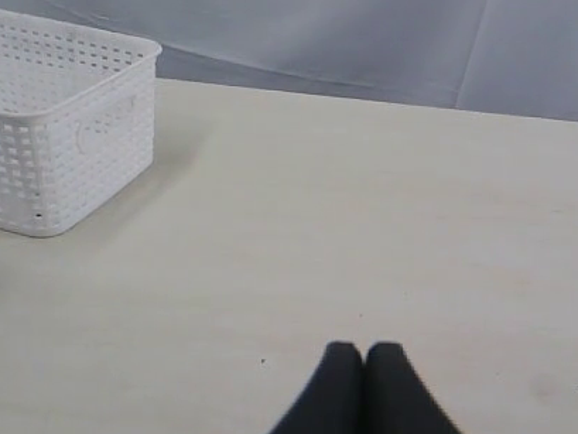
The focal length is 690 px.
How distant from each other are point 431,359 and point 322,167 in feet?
0.715

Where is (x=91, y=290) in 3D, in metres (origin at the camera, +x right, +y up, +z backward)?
(-0.114, -0.043, -0.416)

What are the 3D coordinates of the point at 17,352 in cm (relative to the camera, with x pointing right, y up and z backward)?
(-13.8, -7.0, -37.3)

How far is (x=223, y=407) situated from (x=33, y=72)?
354mm

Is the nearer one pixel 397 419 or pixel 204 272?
pixel 397 419

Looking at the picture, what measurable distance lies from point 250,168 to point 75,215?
0.458 feet

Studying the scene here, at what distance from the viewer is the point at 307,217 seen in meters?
0.492

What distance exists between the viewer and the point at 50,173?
1.420 feet

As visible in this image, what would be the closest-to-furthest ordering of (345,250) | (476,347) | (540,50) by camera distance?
(476,347) → (345,250) → (540,50)

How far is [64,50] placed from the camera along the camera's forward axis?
1.827 feet

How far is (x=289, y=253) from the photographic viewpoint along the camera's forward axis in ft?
1.496

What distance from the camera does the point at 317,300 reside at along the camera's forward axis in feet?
1.366

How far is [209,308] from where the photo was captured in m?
0.406

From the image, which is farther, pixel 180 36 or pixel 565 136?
pixel 180 36

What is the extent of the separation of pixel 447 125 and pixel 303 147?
0.147m

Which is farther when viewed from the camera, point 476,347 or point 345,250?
point 345,250

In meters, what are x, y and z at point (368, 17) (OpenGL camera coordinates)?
(0.102, 0.256, -0.890)

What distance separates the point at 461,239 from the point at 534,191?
0.337ft

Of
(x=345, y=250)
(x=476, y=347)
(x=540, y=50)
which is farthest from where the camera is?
(x=540, y=50)

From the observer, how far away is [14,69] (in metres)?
0.582

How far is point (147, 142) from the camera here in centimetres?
53.0

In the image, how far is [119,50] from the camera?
0.536 metres

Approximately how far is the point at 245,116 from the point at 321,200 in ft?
0.488
